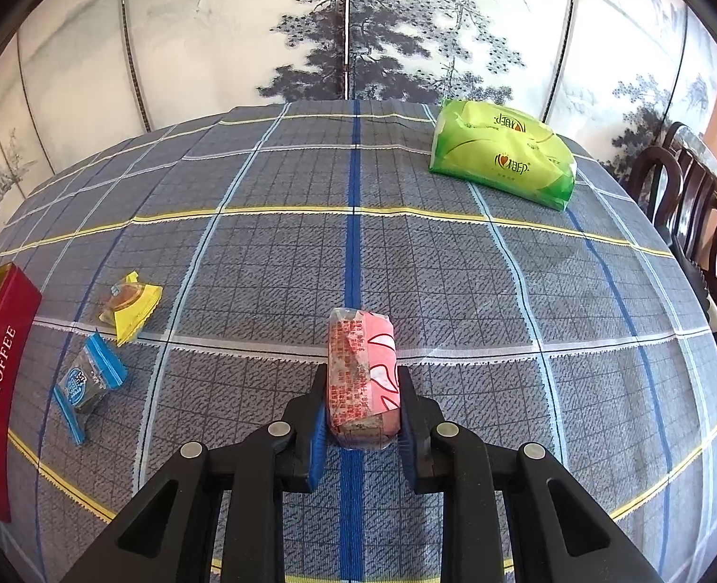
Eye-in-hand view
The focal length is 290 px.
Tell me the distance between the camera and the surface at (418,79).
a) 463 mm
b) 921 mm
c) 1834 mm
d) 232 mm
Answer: a) 463 mm
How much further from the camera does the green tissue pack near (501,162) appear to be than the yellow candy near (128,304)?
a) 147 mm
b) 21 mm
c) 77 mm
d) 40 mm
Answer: c) 77 mm
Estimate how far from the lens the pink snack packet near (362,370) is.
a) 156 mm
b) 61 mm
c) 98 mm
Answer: c) 98 mm
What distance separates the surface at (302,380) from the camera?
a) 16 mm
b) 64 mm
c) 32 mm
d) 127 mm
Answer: d) 127 mm
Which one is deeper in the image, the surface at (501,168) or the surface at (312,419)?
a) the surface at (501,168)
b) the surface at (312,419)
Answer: a) the surface at (501,168)
